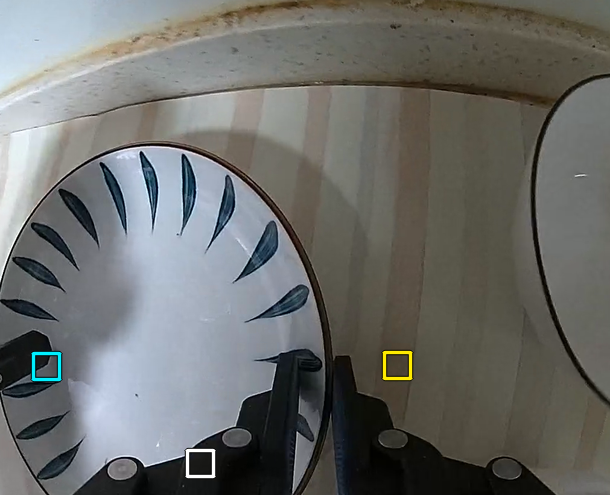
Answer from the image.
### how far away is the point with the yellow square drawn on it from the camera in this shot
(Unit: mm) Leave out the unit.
149

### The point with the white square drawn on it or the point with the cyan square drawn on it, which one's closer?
point with the white square drawn on it

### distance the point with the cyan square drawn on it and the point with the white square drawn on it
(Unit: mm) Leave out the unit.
157

